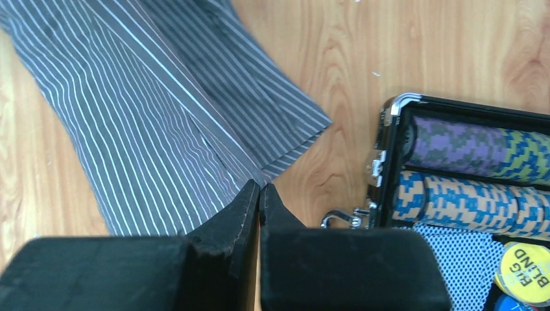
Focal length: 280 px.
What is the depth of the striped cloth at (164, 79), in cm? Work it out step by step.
Real size ~ 17.9 cm
Opposite edges: (67, 130), (249, 35)
Apparent size = sqrt((249 - 67)**2 + (130 - 35)**2) = 205 px
Depth = focal length * real size / apparent size = 280 * 17.9 / 205 = 24.4 cm
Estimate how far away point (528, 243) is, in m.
0.23
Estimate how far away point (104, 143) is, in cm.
24.2
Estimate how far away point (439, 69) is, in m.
0.24
